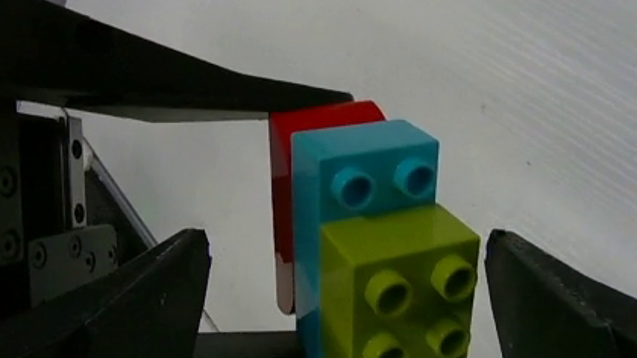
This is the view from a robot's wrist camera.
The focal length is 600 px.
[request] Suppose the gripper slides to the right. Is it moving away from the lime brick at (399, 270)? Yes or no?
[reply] No.
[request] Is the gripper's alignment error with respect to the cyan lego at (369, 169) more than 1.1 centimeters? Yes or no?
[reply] Yes.
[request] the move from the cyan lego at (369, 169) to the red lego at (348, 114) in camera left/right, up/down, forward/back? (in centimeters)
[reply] 0 left, 1 up and 3 forward
